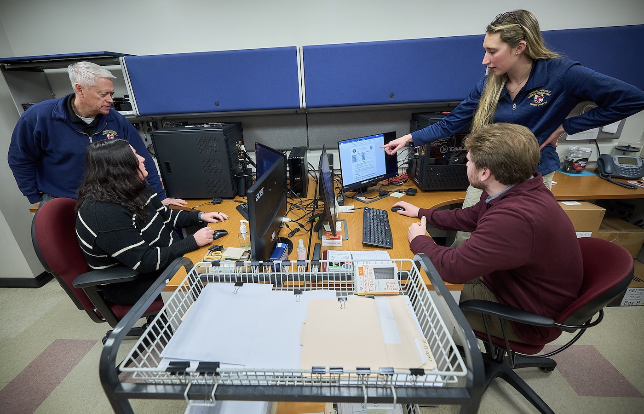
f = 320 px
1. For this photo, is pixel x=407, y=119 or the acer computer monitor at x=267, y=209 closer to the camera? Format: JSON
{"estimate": "acer computer monitor at x=267, y=209"}
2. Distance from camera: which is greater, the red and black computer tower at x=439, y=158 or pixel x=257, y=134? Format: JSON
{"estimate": "pixel x=257, y=134"}
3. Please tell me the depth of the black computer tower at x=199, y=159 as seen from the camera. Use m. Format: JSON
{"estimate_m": 1.68}
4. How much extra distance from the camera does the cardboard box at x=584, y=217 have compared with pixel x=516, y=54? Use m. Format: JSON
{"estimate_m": 0.36}
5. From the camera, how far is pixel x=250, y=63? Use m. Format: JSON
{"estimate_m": 1.61}
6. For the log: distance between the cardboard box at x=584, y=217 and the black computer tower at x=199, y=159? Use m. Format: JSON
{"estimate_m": 1.97}
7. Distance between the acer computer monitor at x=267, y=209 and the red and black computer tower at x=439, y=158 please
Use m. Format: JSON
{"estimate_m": 1.06}
